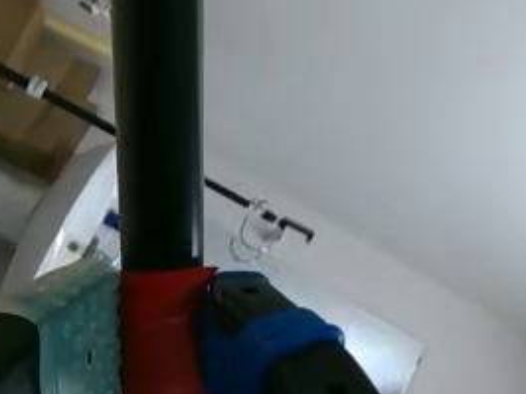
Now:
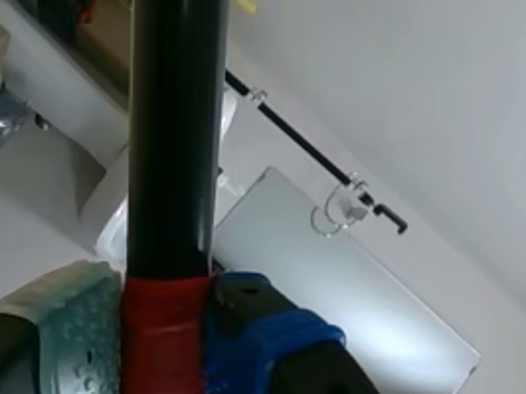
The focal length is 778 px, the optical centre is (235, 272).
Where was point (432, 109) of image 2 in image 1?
[316, 120]
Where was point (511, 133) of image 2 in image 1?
[393, 126]
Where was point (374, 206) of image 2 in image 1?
[278, 221]
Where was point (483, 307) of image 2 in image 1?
[414, 298]
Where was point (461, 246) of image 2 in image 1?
[379, 244]
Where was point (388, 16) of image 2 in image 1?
[253, 41]
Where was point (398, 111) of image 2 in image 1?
[286, 129]
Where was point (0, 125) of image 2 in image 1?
out of view
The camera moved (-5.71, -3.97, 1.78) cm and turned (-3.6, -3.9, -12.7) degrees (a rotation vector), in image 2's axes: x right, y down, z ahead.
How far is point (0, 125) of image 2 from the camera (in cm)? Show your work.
Same point in image 1: out of view, so can't triangulate
Depth: about 203.0 cm
